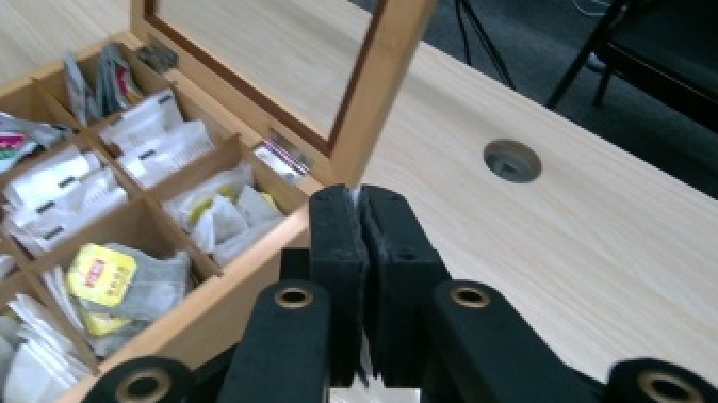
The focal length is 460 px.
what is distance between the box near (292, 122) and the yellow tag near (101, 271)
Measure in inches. It's about 5.4 inches.
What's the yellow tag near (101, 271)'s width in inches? Close to 1.3 inches.
